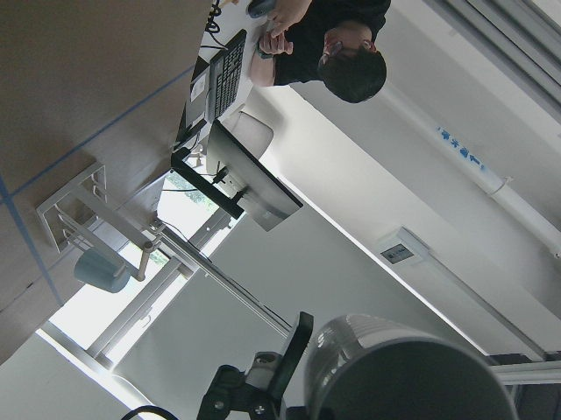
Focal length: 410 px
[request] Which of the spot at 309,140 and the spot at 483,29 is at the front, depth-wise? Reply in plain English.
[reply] Going with the spot at 483,29.
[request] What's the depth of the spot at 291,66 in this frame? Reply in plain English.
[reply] About 5.0ft.
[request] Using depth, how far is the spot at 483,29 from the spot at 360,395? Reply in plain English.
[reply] About 1.4ft apart.
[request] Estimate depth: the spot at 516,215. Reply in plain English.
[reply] 8.2ft, roughly.
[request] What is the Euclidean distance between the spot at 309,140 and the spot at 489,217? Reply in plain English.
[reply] Approximately 3.9ft.
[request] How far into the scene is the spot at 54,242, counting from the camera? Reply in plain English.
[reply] About 2.6ft.
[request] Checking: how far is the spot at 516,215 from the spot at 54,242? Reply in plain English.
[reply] The distance is about 8.3ft.
